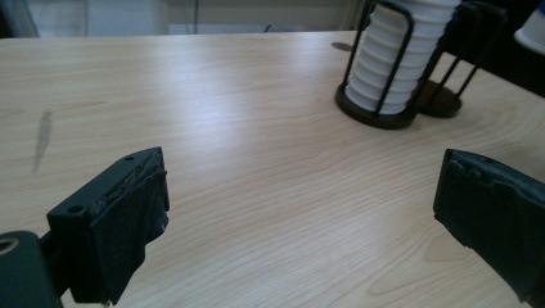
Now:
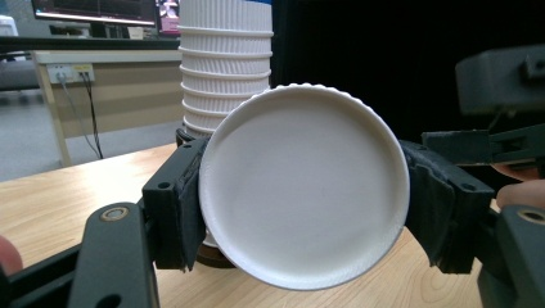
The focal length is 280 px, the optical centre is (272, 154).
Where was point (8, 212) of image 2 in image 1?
[197, 56]
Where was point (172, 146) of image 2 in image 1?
[304, 35]
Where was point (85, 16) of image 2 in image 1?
out of view
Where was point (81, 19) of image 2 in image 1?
out of view
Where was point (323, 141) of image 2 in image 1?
out of view
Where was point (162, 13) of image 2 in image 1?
out of view
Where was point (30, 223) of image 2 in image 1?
[217, 67]
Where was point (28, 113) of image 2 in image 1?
out of view
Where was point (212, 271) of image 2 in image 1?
[366, 127]
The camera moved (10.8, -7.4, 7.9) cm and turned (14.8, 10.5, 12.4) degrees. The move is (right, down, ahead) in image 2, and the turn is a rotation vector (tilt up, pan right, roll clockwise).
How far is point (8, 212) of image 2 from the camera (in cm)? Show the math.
Match in image 1: (197, 56)
Lens distortion: small
Corrected for the turn = (197, 56) rotated by (-14.8, -10.5, -12.4) degrees = (131, 152)
Shift in x = 131 - 8 = 123 px
Pixels from centre = 131 - 272 = -141 px
Depth = (focal length * move right - pixels from centre * move ahead) / shift = (280 * 10.8 - (-141) * 7.9) / 123 = (3024 - (-1113.9)) / 123 = 4137.9 / 123 = 33.6 cm
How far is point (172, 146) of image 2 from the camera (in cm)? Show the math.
Match in image 1: (304, 35)
Lens distortion: small
Corrected for the turn = (304, 35) rotated by (-14.8, -10.5, -12.4) degrees = (235, 115)
Shift in x = 235 - 172 = 63 px
Pixels from centre = 235 - 272 = -37 px
Depth = (focal length * move right - pixels from centre * move ahead) / shift = (280 * 10.8 - (-37) * 7.9) / 63 = (3024 - (-292.3)) / 63 = 3316.3 / 63 = 52.6 cm
